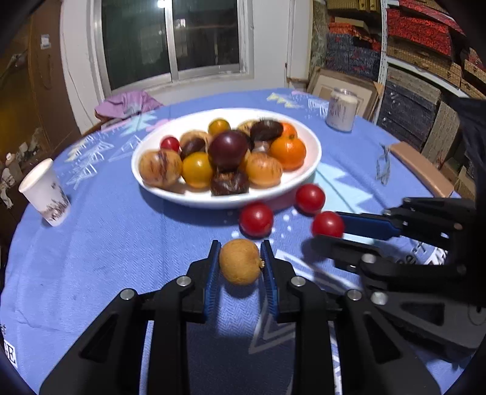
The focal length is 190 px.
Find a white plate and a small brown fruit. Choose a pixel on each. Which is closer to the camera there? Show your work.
White plate: at (200, 121), depth ≈ 31.8 cm
Small brown fruit: at (240, 262), depth ≈ 9.9 cm
Compare the depths: 9.9 < 31.8
Closer to the camera: small brown fruit
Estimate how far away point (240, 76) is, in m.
1.182
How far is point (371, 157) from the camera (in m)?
0.269
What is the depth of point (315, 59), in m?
1.163
